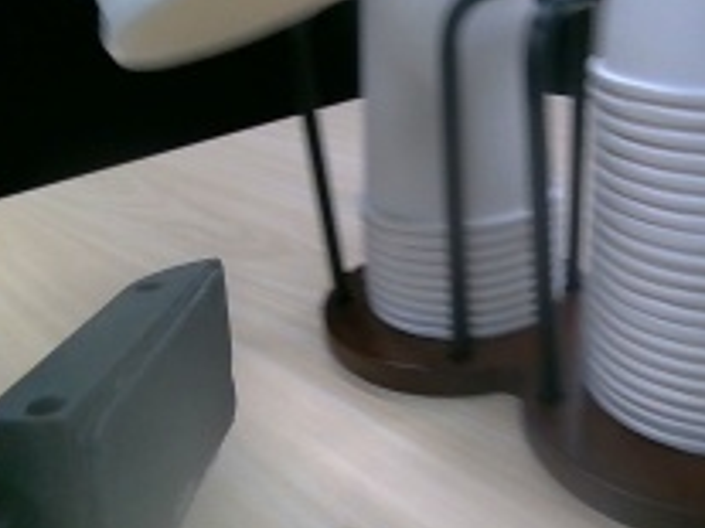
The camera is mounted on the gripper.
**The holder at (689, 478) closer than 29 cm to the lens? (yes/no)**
yes

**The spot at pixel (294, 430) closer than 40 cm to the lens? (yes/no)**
yes

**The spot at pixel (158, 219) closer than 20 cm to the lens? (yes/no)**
no

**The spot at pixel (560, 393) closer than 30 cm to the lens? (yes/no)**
yes

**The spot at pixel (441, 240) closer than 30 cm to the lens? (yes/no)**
yes

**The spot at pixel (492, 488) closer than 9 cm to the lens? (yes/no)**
no

